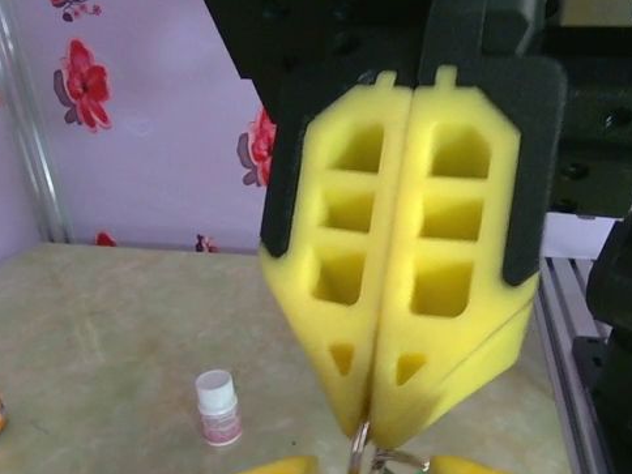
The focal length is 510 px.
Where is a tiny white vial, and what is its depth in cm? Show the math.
Location: (214, 385)
Edges: (212, 371), (224, 444)
Span in the image = √((224 - 212)² + (444 - 371)²) = 74 px
Physical span ≈ 5.6 cm
Depth = focal length × physical span / span in the image = 510 × 5.6 / 74 = 38.6 cm
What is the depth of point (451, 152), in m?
0.094
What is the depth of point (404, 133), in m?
0.092
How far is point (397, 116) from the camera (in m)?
0.092
